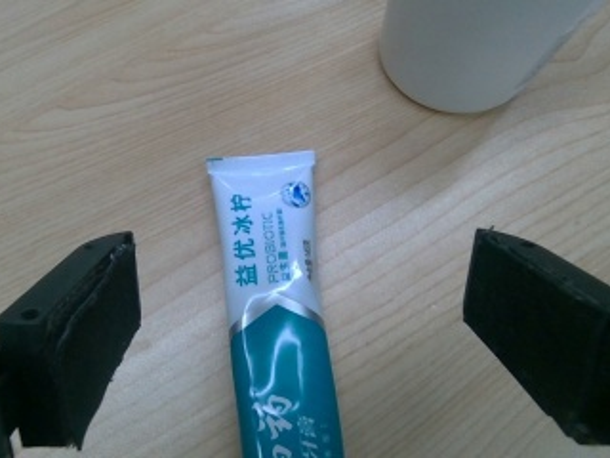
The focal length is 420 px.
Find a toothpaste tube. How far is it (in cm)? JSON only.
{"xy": [260, 184], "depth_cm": 17.0}
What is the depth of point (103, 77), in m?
0.209
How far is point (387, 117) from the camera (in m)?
0.190
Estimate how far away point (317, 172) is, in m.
0.184
